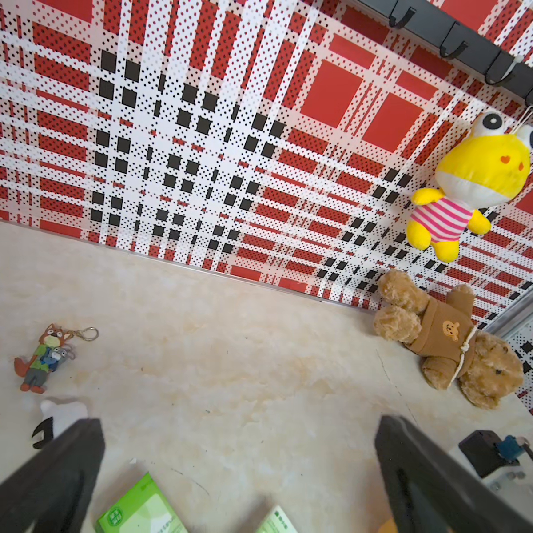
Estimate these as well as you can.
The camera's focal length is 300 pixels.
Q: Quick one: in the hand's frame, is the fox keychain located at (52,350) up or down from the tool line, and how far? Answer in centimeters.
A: The gripper's vertical error to the fox keychain located at (52,350), expressed in its own frame, is 15.6 centimeters down.
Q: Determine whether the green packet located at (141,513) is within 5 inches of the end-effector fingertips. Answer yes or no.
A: no
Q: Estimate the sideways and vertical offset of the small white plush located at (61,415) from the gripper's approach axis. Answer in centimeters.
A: In the gripper frame, pointing the fingers straight at the small white plush located at (61,415) calls for a shift of 17.7 centimeters left and 17.5 centimeters down.
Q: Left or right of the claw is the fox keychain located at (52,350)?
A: From what I can see, left.
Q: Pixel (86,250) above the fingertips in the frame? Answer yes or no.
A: Yes.
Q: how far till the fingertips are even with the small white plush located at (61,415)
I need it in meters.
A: 0.141 meters more.
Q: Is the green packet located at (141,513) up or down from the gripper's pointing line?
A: In gripper coordinates, the vertical direction toward the green packet located at (141,513) is down.
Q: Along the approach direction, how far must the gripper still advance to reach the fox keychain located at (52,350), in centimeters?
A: About 20.8 centimeters along the axis.
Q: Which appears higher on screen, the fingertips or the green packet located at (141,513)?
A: In the camera image, the fingertips appear higher than the green packet located at (141,513).
